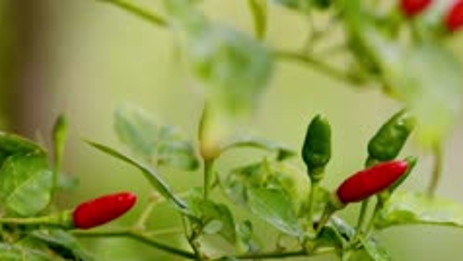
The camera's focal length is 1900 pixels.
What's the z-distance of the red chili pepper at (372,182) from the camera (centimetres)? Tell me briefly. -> Close to 48.1cm.
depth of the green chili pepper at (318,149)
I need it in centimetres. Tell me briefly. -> Roughly 49.3cm.
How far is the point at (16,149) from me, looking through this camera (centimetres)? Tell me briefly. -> Around 51.0cm.
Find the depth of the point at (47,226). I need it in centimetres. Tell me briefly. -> 50.1cm from the camera.
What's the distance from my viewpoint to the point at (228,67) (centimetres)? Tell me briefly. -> It's roughly 51.6cm from the lens.
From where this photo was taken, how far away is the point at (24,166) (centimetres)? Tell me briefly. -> I'd estimate 50.6cm.
